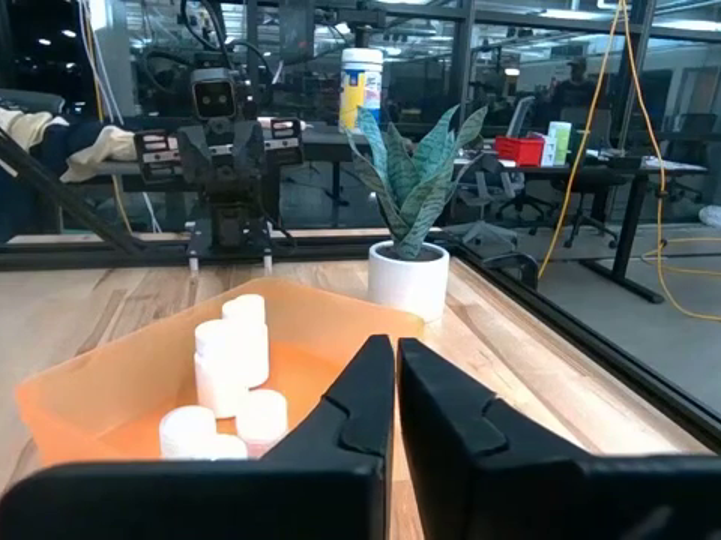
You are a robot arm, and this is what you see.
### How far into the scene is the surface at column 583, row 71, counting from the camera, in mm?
3549mm.

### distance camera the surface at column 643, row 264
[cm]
325.2cm.

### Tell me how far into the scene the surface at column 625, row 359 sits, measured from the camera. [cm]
46.8cm.

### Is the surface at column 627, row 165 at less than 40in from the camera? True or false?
False.

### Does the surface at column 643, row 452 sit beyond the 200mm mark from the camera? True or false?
True.

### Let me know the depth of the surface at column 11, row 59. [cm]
267.3cm.

